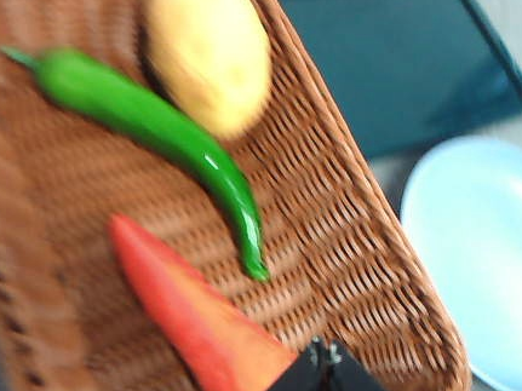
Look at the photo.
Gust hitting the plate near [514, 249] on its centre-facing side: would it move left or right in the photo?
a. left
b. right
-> b
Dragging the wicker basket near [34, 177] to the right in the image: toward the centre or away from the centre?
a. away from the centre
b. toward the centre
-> b
